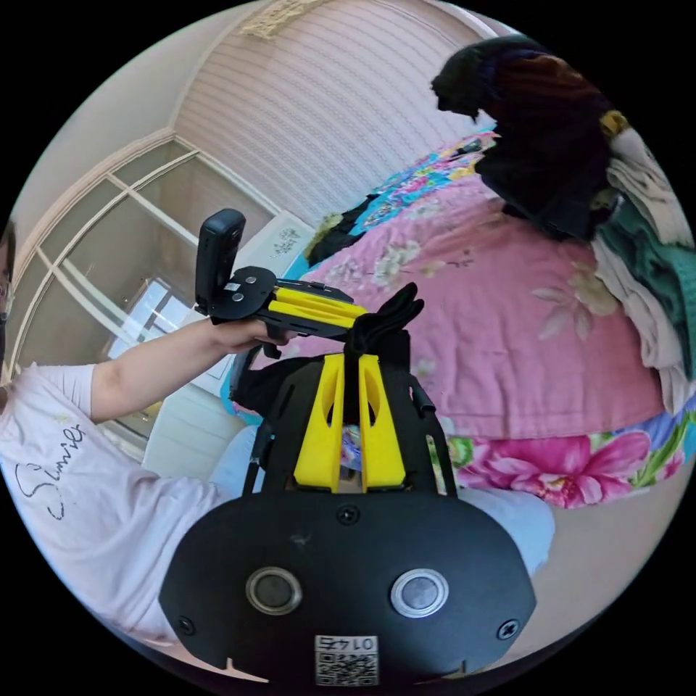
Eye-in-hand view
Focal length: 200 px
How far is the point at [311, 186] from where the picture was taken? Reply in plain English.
The distance between the camera and the point at [311, 186] comes out to 198.4 centimeters.
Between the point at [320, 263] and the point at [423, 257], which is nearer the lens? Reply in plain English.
Of the point at [423, 257] and the point at [320, 263], the one in front from the camera's view is the point at [423, 257].
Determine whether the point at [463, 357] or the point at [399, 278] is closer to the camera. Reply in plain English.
When the point at [463, 357] and the point at [399, 278] are compared by distance to the camera, the closer is the point at [463, 357].
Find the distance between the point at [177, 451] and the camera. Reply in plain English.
The point at [177, 451] sits 138.0 centimeters from the camera.
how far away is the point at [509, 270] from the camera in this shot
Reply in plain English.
The point at [509, 270] has a depth from the camera of 31.8 centimeters.
